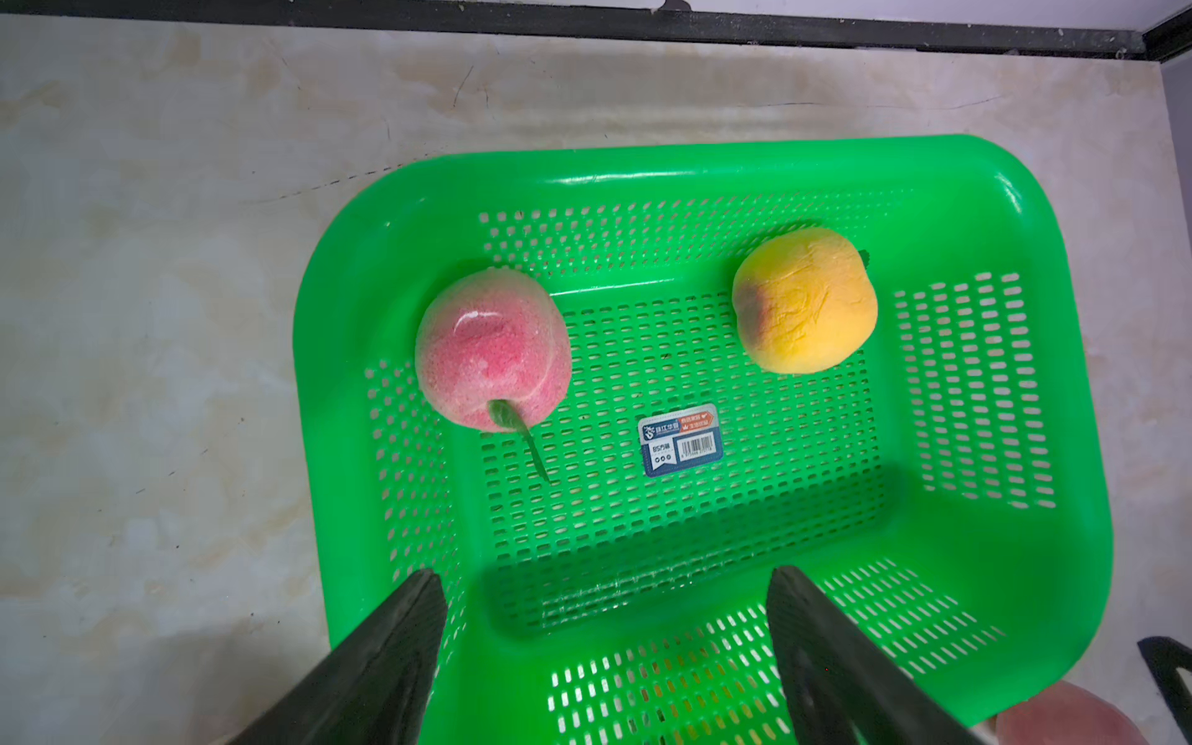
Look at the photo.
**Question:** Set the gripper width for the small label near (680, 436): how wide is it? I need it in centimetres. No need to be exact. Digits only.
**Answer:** 3

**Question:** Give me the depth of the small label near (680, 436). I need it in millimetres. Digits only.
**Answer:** 259

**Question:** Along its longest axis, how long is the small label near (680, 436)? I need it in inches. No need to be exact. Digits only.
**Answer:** 2

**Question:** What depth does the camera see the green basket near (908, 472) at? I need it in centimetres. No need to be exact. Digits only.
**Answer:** 30

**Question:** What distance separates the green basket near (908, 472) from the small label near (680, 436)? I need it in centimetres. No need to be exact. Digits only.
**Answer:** 18

